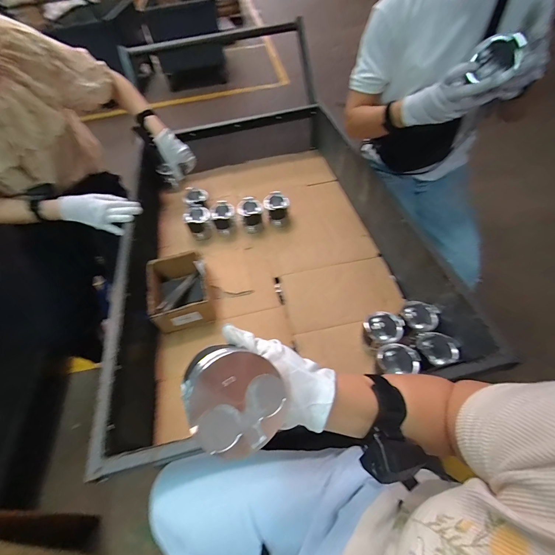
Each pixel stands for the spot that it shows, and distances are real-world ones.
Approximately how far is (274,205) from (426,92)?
537 mm

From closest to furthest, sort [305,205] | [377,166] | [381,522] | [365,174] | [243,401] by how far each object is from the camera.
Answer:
[243,401]
[381,522]
[365,174]
[377,166]
[305,205]

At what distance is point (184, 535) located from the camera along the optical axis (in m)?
0.48

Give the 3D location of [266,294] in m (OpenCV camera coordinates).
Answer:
(-0.031, 0.051, 0.867)

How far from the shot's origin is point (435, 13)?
2.031 ft

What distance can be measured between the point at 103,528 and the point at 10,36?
1.41 m

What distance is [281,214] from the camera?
39.95 inches

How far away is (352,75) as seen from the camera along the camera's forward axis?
2.649 ft

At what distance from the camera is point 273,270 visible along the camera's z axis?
2.993 feet

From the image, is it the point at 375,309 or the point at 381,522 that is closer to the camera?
the point at 381,522

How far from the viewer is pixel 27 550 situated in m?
0.68

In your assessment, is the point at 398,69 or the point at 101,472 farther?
the point at 398,69

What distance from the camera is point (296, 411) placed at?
287 millimetres

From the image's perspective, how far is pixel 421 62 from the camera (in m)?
0.71

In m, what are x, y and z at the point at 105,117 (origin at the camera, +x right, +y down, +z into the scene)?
(-0.567, -0.530, 0.963)

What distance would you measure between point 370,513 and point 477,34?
0.91 m

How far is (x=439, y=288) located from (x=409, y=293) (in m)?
0.11

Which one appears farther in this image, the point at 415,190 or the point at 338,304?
the point at 415,190

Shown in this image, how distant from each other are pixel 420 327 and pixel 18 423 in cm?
126.3

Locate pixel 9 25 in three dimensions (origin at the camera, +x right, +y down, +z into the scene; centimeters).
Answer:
(-62.0, -58.1, 67.3)

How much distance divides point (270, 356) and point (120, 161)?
3.527 feet

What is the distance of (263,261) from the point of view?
93.3cm

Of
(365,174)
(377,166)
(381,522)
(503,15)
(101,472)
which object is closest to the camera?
(381,522)
